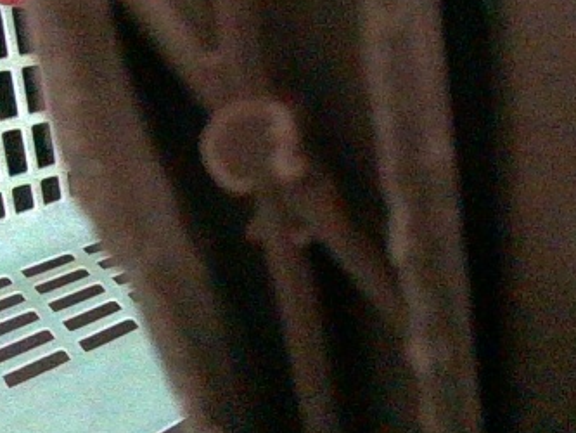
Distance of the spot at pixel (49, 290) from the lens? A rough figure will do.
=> 286 millimetres
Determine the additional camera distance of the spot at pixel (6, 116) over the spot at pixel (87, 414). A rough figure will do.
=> 56 millimetres
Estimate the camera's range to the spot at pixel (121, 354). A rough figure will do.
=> 255 millimetres
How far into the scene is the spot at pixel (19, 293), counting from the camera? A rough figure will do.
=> 284 millimetres
